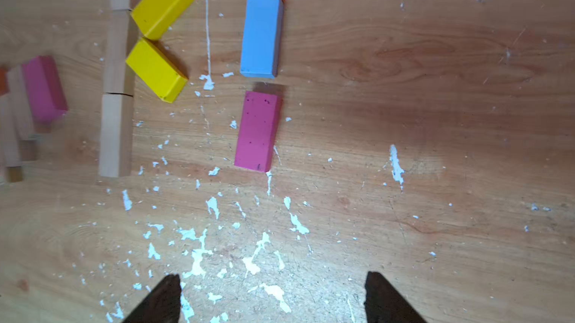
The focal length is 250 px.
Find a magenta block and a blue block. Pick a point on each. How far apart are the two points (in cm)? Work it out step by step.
Magenta block: pixel (260, 113), depth: about 21.2 cm
Blue block: pixel (265, 8), depth: about 21.2 cm
Difference across the image: about 8.2 cm
Depth difference = 21.2 - 21.2 = 0.0 cm
Total distance = sqrt(difference across the image^2 + depth difference^2) = sqrt(8.2^2 + 0.0^2) = 8.2 cm
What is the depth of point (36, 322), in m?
0.288
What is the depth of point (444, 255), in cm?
19.0
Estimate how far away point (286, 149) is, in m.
0.221
